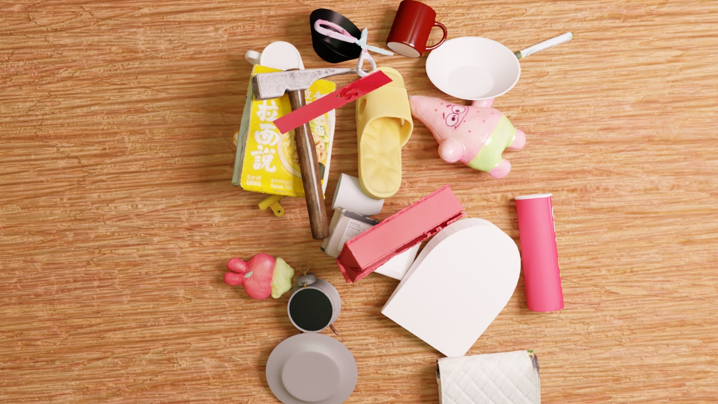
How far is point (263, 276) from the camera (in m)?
0.977
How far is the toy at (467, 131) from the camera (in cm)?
97.8
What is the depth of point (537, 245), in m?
0.960
